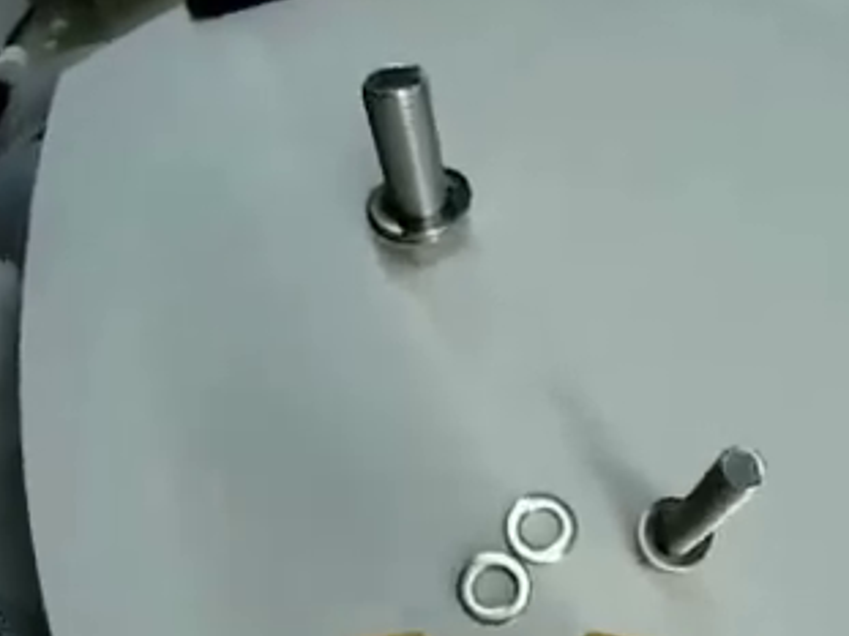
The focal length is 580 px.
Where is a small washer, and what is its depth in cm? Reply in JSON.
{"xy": [481, 563], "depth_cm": 14.6}
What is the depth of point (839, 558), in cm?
13.7
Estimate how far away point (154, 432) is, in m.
0.173
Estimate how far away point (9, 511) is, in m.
0.173
